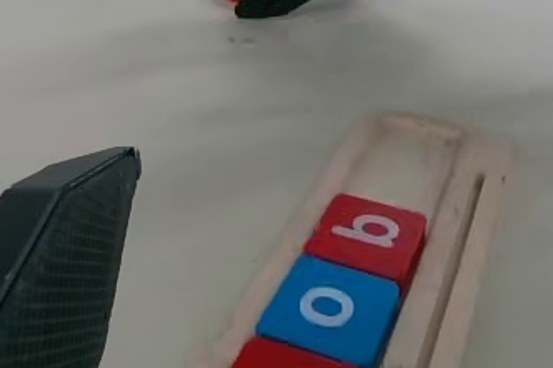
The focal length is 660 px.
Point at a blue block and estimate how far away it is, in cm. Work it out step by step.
Location: (335, 312)
Edges: (278, 288), (388, 335)
Span in the image = sqrt((388 - 278)^2 + (335 - 288)^2) = 120 px
Real span ≈ 3.3 cm
Distance = focal length * real span / span in the image = 660 * 3.3 / 120 = 18.1 cm
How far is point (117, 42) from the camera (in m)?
0.350
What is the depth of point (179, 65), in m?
0.329
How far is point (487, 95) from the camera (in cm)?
30.3
